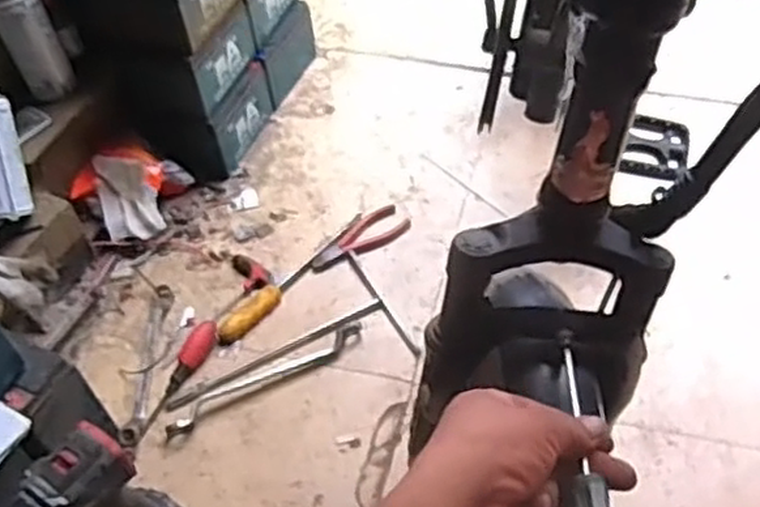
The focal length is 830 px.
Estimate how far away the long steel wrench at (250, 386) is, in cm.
98.7
